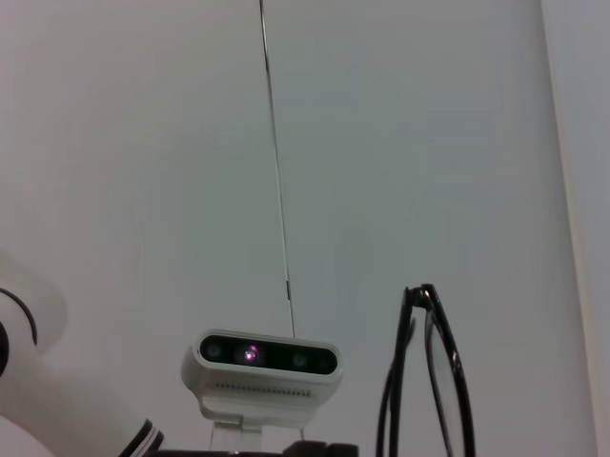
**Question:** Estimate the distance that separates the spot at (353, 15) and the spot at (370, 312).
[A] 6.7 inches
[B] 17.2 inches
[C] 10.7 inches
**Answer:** [B] 17.2 inches

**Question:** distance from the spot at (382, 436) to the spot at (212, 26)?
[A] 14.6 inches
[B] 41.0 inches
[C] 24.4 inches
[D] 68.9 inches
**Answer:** [C] 24.4 inches

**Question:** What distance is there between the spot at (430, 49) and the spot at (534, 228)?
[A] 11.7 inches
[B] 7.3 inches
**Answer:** [A] 11.7 inches

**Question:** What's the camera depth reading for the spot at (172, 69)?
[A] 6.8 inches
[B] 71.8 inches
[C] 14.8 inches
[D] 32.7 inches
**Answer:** [D] 32.7 inches

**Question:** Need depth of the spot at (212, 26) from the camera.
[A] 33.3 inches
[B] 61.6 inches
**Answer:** [A] 33.3 inches

